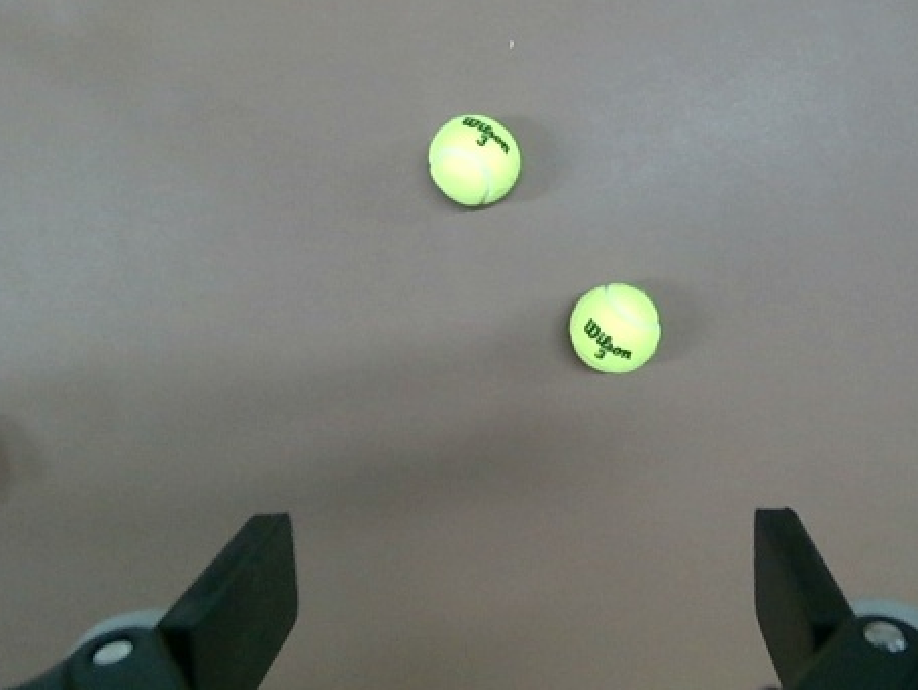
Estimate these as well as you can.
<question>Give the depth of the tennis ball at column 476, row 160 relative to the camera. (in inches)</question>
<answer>22.3 in</answer>
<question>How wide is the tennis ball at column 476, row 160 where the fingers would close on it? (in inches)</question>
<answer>2.6 in</answer>
